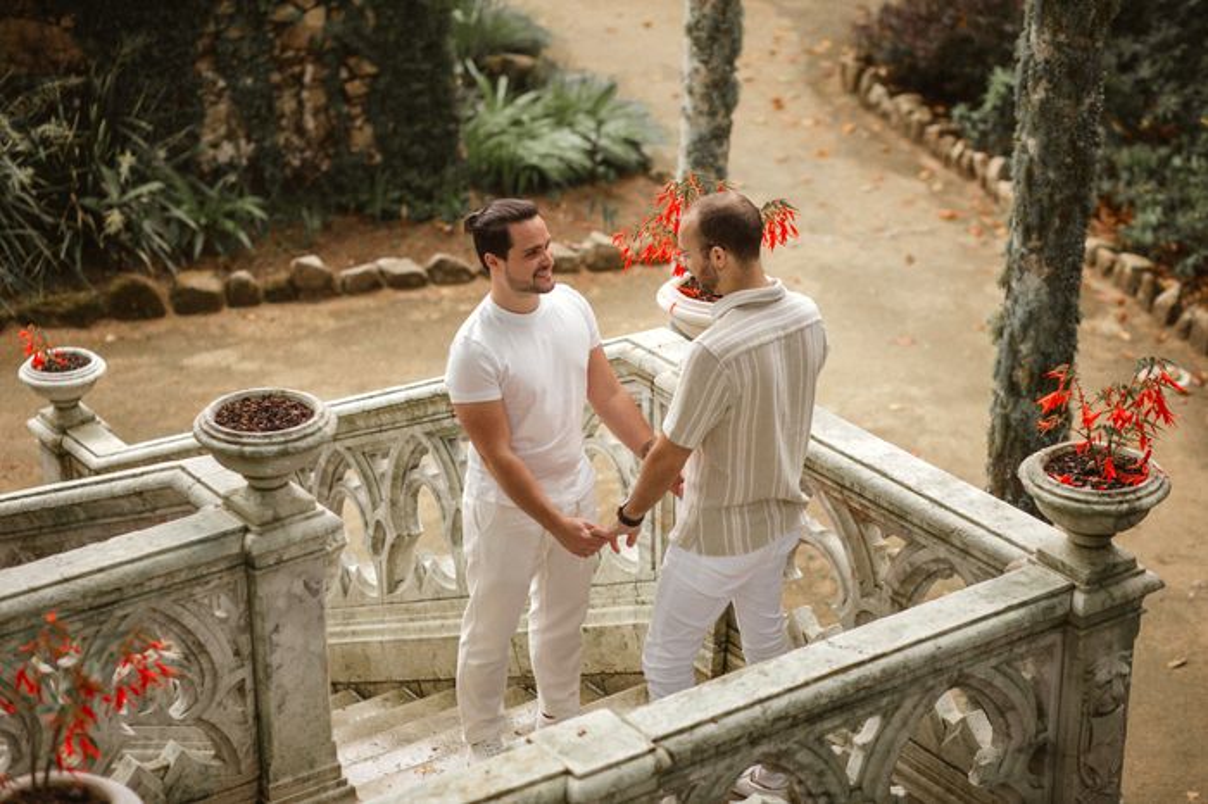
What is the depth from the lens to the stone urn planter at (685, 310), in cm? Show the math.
Edge pixels: (663, 283), (705, 329)
True size across the line of sight ≈ 22.9 cm
Size in pixels = √((705 - 663)² + (329 - 283)²) = 62 px
Focal length ≈ 1760 px
Depth = focal length × true size / size in pixels = 1760 × 22.9 / 62 = 650.1 cm
